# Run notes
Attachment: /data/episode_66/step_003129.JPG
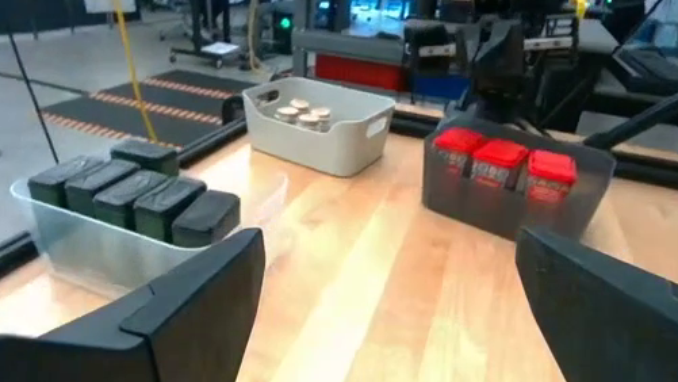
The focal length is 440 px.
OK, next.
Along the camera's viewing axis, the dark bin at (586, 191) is 44.6 cm out.
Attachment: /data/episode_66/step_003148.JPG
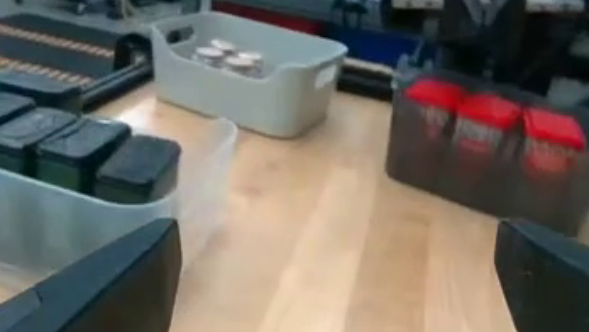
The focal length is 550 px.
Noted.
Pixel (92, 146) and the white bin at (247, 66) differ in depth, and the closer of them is pixel (92, 146).
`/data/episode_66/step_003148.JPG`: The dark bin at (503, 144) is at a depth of 46.4 cm.
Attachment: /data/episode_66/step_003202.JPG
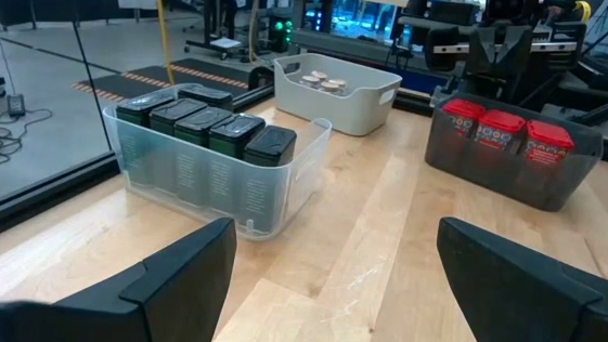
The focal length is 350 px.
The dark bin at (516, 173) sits 43.3 cm from the camera.
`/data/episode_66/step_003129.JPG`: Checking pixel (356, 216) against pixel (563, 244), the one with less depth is pixel (563, 244).
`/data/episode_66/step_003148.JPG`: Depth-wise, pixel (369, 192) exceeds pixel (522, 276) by 39.9 cm.
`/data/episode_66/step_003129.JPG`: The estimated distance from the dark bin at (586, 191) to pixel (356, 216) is 24.3 cm.
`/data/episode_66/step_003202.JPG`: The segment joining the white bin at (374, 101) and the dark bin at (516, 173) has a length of 21.5 cm.
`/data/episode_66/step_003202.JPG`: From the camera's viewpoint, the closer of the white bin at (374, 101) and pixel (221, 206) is pixel (221, 206).
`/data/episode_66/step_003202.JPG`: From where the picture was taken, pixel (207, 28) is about 443.2 cm away.
